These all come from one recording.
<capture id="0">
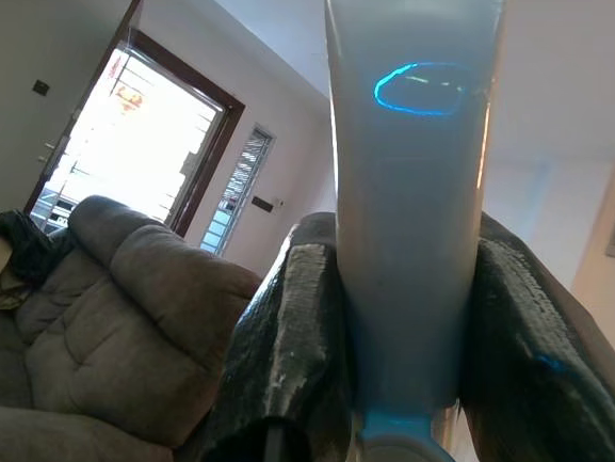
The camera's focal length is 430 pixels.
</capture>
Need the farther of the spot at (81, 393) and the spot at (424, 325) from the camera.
The spot at (81, 393).
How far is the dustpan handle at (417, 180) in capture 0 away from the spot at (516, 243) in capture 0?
20mm.
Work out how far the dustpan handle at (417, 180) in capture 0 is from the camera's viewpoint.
60mm.
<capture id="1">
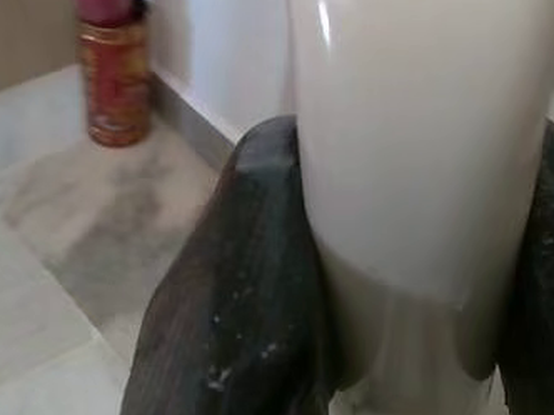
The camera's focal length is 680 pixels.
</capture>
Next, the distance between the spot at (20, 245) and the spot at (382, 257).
953mm.
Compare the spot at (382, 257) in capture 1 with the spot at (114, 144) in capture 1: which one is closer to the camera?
The spot at (382, 257) in capture 1.
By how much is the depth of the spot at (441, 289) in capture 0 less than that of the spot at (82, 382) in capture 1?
785mm.
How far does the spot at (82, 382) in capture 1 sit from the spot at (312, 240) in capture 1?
846mm.
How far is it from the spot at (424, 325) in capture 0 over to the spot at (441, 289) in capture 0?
6mm.
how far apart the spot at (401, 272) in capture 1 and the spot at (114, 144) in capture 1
1048mm.
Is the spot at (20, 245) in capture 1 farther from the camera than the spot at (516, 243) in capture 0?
Yes.
